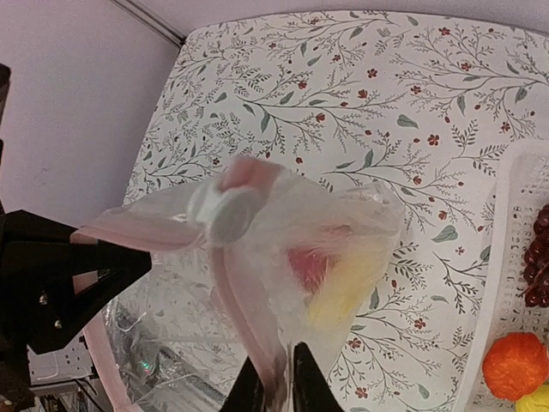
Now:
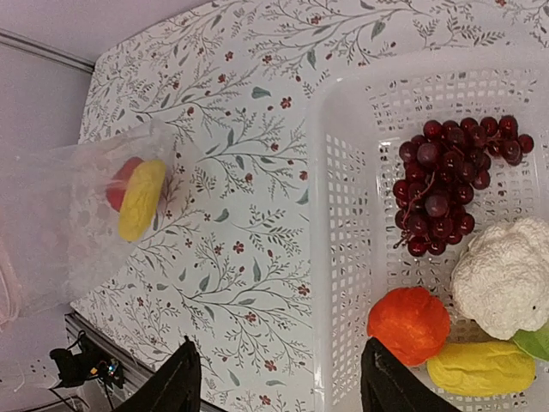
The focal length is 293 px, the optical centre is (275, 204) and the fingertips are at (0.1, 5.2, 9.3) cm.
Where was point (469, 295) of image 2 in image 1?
out of view
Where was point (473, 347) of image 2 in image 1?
out of view
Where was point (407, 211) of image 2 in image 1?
[541, 268]
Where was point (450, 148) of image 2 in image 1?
out of view
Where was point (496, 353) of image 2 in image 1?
out of view
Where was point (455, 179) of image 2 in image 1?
out of view
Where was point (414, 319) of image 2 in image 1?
[533, 360]
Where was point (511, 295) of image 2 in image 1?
out of view
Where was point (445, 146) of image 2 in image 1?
out of view
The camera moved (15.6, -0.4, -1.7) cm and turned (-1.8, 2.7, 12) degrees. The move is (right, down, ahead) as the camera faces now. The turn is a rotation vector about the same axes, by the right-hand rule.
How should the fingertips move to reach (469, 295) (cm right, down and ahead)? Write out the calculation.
Same point in image 1: out of view, so can't triangulate
Depth ≈ 21.1 cm
Right of the camera ≈ 17.1 cm
Down from the camera ≈ 8.1 cm
From the fingertips = (right, down, depth) - fingertips = (17.1, 8.1, 21.1) - (0.1, 5.2, 9.3) = (17.0, 2.9, 11.8) cm
If I closed now, would that point be between the fingertips? no
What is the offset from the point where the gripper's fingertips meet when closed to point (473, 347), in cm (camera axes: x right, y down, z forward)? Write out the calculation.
Same point in image 1: out of view, so can't triangulate
Depth ≈ 21.5 cm
Right of the camera ≈ 19.1 cm
Down from the camera ≈ 13.8 cm
From the fingertips = (right, down, depth) - fingertips = (19.1, 13.8, 21.5) - (0.1, 5.2, 9.3) = (19.0, 8.6, 12.2) cm
If I closed now, would that point be between the fingertips? no
